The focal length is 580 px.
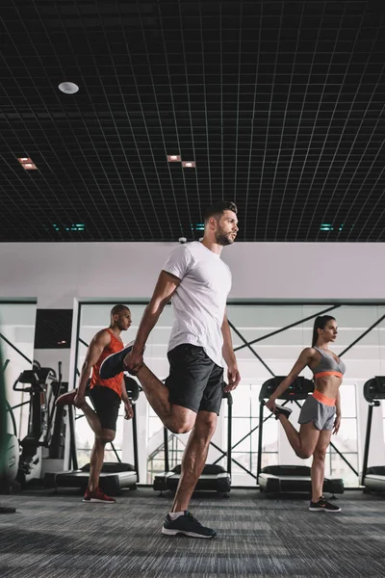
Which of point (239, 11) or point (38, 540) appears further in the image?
point (239, 11)

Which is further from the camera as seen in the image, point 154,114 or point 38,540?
point 154,114

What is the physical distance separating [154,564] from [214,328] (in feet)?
3.74

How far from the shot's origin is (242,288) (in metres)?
7.34

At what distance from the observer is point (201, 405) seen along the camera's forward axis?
107 inches

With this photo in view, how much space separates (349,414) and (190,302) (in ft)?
15.9

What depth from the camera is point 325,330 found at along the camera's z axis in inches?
167

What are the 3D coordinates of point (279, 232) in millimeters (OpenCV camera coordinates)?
(1104, -714, 7320)

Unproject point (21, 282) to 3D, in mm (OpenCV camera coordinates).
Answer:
(-2225, -81, 7523)

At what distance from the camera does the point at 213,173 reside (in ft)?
18.9

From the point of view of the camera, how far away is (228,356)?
3057 mm

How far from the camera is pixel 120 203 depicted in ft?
21.5

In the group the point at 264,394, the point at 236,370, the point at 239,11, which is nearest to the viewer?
the point at 236,370

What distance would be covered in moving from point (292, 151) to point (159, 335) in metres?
3.15

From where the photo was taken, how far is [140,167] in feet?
18.6

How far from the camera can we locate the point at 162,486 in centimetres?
530

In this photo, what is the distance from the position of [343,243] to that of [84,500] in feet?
15.5

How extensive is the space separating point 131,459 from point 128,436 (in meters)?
0.27

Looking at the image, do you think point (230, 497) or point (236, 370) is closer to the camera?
point (236, 370)

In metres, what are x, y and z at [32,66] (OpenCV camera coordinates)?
(-1.14, -1.58, 4.11)

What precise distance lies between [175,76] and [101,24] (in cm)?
69

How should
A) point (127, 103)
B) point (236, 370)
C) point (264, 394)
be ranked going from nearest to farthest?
point (236, 370)
point (127, 103)
point (264, 394)

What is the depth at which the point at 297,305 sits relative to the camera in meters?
7.42
